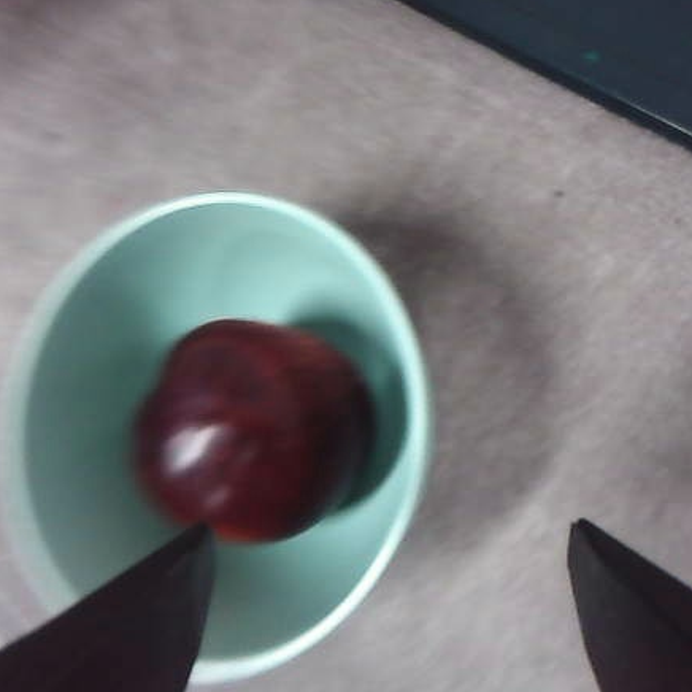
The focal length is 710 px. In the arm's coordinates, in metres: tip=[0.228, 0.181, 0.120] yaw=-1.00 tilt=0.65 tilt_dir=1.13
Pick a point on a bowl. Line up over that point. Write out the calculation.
Bowl: pixel (57, 361)
Where the gripper would land: (507, 526)
Gap right in the image ≈ -0.119 m
Gap up in the image ≈ 0.046 m
Image right, in the arm's axes = (cos(yaw), sin(yaw)) = (cos(-1.00), sin(-1.00)) = (0.540, -0.841)
Image up, in the arm's axes = (-sin(yaw), cos(yaw)) = (0.841, 0.540)
Move = gap right × image right + gap up × image up = -0.119 × (0.540, -0.841) + 0.046 × (0.841, 0.540) = (-0.026, 0.125) m
Goal = tip + move = (0.228, 0.181) + (-0.026, 0.125) = (0.202, 0.306) m
Distance to move = √((-0.026)² + 0.125²) = 0.128 m
Lined up to begin with (within 0.02 m)? 0.128 ≥ 0.02, so no
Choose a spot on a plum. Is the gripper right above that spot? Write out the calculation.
Plum: pixel (253, 429)
Where the gripper would land: (507, 526)
Gap right in the image ≈ -0.049 m
Gap up in the image ≈ 0.024 m
Image right, in the arm's axes = (cos(yaw), sin(yaw)) = (cos(-1.00), sin(-1.00)) = (0.540, -0.841)
Image up, in the arm's axes = (-sin(yaw), cos(yaw)) = (0.841, 0.540)
Move = gap right × image right + gap up × image up = -0.049 × (0.540, -0.841) + 0.024 × (0.841, 0.540) = (-0.006, 0.054) m
Goal = tip + move = (0.228, 0.181) + (-0.006, 0.054) = (0.222, 0.235) m
Distance to move = √((-0.006)² + 0.054²) = 0.054 m
Lined up (within 0.02 m)? 0.054 ≥ 0.02, so no
